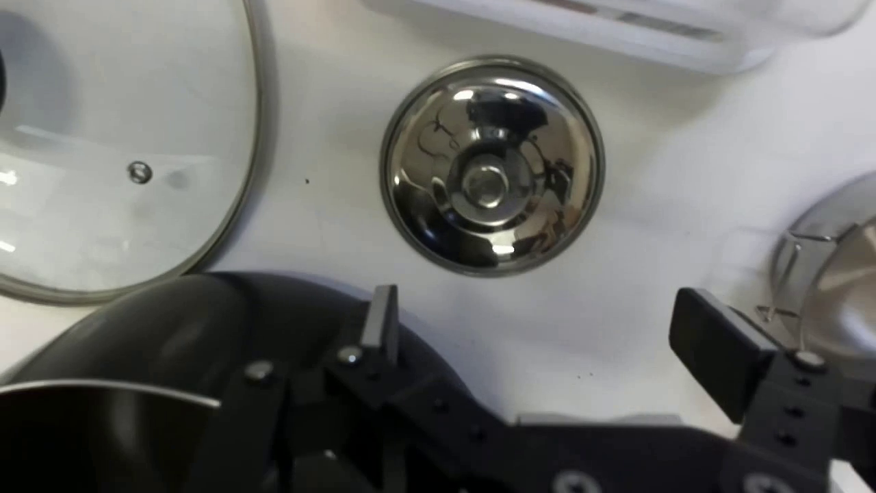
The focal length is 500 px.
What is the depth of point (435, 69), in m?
0.204
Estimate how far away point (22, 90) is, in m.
0.232
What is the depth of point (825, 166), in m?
0.199
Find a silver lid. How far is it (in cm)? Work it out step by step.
Pixel: (493, 226)
Edges: (379, 166), (604, 166)
Size in the image = 604 - 379 = 225 px
Real size ≈ 9.5 cm
Distance = focal length · real size / size in the image = 500 · 9.5 / 225 = 21.1 cm
